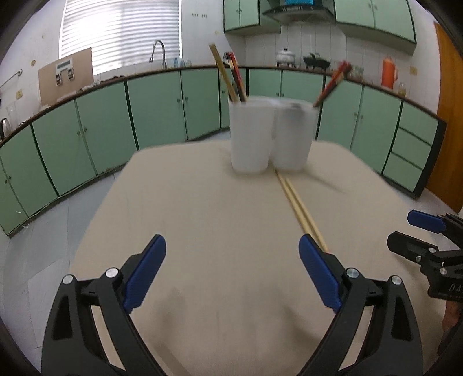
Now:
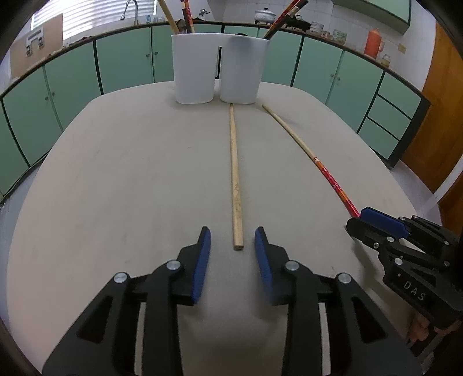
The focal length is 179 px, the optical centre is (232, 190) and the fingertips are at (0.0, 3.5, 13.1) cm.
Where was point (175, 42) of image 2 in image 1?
[236, 112]
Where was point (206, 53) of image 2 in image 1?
[264, 124]
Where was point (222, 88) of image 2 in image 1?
[275, 155]
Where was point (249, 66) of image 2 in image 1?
[301, 136]
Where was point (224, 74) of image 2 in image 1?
[278, 142]
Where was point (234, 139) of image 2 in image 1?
[300, 212]
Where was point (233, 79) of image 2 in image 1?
[287, 148]
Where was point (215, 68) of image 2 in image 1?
[270, 138]
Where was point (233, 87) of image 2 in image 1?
[286, 155]
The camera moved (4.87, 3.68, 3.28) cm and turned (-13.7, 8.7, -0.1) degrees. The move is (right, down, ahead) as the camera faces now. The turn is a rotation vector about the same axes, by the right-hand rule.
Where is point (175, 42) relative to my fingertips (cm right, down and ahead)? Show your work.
Same point in image 1: (236, 112)
Lens distortion: too large to triangulate
Depth ~ 17.7 cm
Right of the camera ~ -8.0 cm
Down from the camera ~ -20.7 cm
Offset = (right, down, depth) - fingertips = (-8.0, -20.7, 17.7) - (0.0, 3.5, 13.1) = (-8.0, -24.2, 4.6) cm
Would closing now pinch that exact spot? no
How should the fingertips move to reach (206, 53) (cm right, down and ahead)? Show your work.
Same point in image 1: (264, 124)
Lens distortion: too large to triangulate
Depth ~ 19.8 cm
Right of the camera ~ -3.7 cm
Down from the camera ~ -19.6 cm
Offset = (right, down, depth) - fingertips = (-3.7, -19.6, 19.8) - (0.0, 3.5, 13.1) = (-3.7, -23.1, 6.7) cm
Would closing now pinch that exact spot? no
